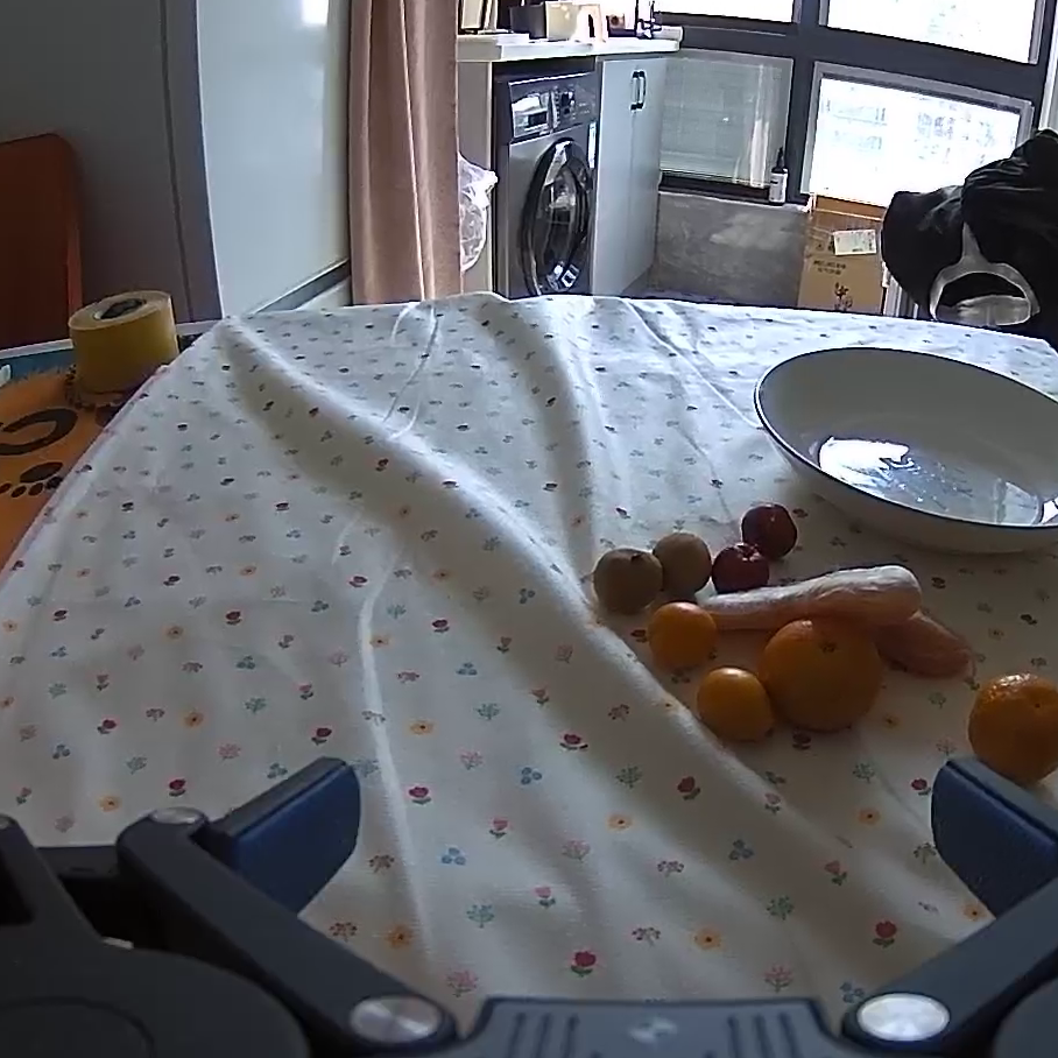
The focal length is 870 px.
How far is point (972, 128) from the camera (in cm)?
253.4
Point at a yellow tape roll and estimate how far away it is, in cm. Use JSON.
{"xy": [120, 337], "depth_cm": 50.0}
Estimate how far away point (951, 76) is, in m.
2.41
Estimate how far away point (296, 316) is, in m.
0.63
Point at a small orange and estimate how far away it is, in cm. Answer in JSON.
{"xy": [734, 705], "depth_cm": 29.4}
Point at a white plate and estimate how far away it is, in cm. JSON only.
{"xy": [942, 452], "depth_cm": 48.4}
